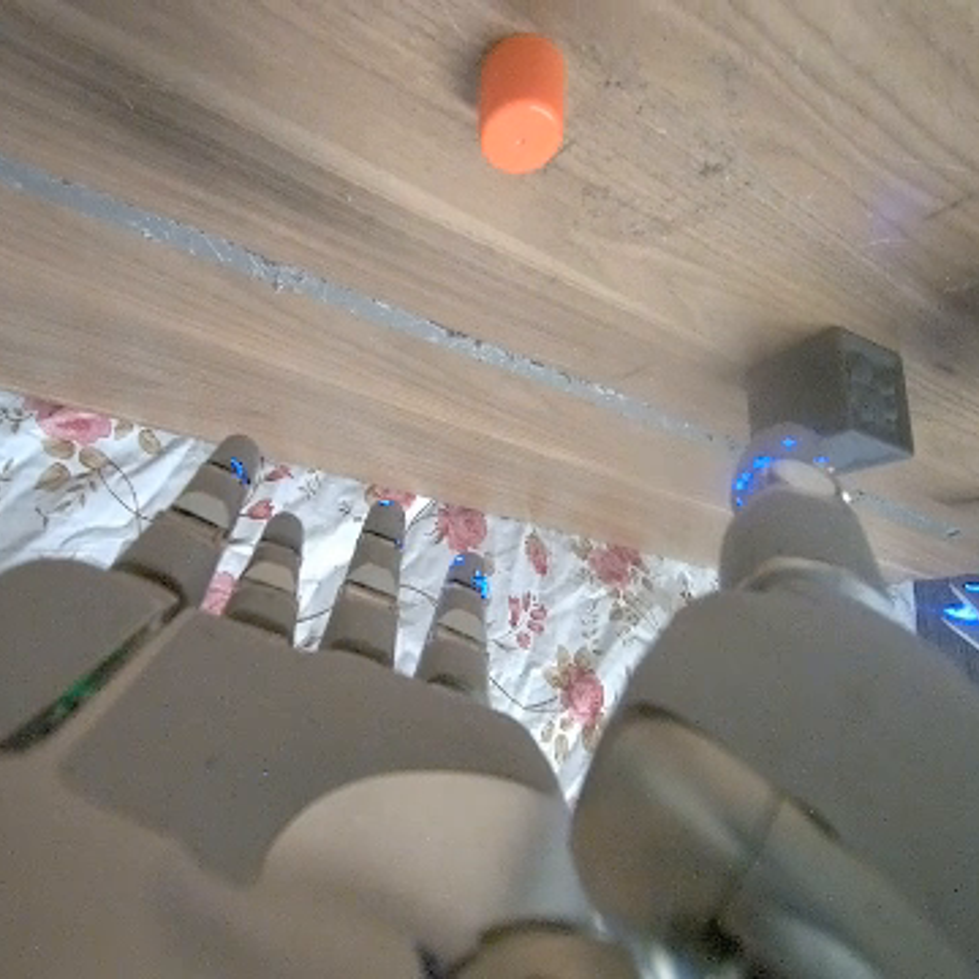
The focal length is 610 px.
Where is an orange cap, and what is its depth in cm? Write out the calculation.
Pixel: (523, 63)
Edge pixels: (479, 104), (561, 104)
Apparent span = 561 - 479 = 82 px
Actual span ≈ 2.4 cm
Distance from the camera = focal length * actual span / apparent span = 610 * 2.4 / 82 = 17.9 cm
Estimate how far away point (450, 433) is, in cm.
46.9
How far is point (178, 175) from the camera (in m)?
0.248
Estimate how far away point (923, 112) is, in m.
0.200
